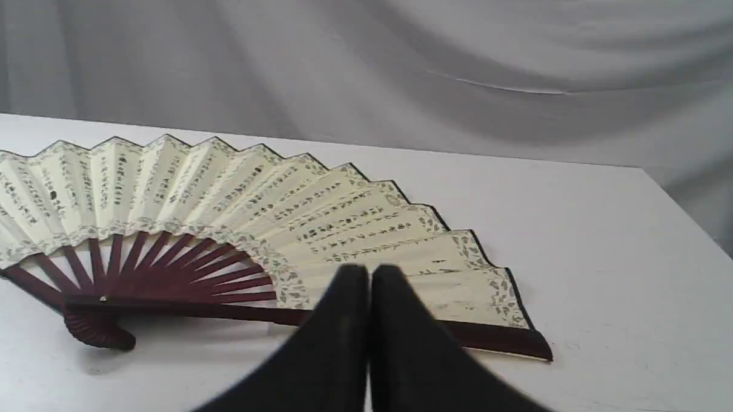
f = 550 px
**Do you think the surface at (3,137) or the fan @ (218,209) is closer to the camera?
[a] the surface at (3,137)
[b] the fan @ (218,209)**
[b] the fan @ (218,209)

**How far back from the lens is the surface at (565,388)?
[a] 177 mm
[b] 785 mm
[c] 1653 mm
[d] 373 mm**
[d] 373 mm

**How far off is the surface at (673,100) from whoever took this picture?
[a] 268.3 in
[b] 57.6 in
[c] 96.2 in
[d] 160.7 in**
[b] 57.6 in

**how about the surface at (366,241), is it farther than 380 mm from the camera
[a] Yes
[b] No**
[a] Yes

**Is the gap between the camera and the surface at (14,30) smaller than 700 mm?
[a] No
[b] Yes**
[a] No

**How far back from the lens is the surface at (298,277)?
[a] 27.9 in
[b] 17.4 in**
[b] 17.4 in

